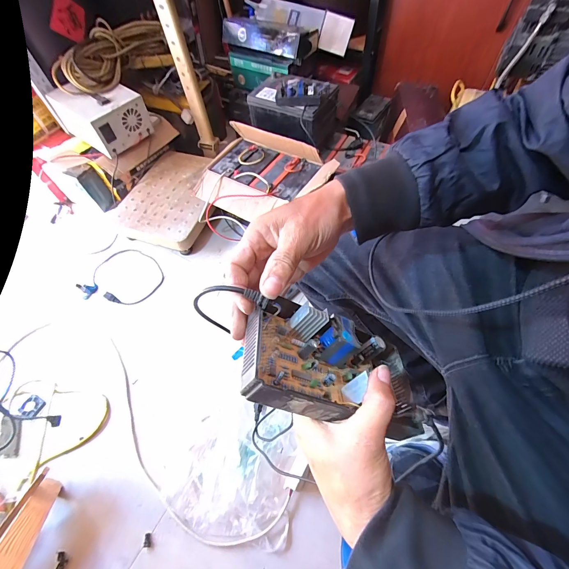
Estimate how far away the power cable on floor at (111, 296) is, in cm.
98.2
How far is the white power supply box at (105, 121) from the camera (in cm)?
101.1
